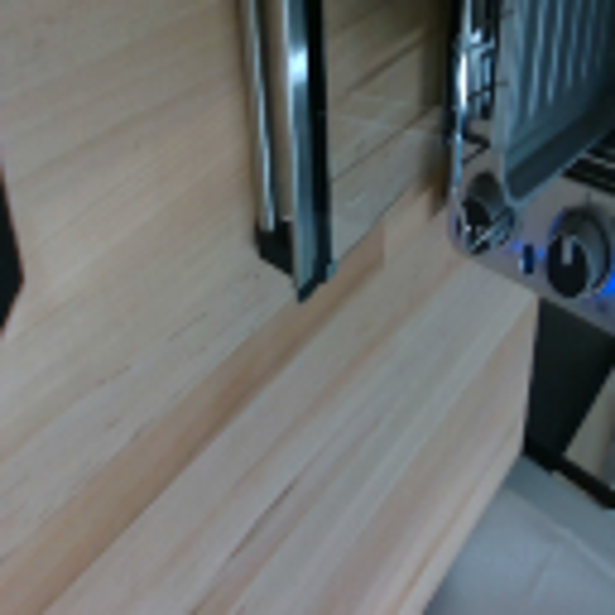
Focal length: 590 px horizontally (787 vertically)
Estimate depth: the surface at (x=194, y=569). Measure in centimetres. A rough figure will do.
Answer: 37 centimetres
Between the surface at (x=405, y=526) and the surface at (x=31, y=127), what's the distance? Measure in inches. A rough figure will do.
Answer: 18 inches
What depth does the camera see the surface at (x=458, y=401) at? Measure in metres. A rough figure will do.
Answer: 0.60 metres
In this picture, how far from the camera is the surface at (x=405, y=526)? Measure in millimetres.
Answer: 582 millimetres
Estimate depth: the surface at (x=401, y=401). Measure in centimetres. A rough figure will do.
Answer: 51 centimetres
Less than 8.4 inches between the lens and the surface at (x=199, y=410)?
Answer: no
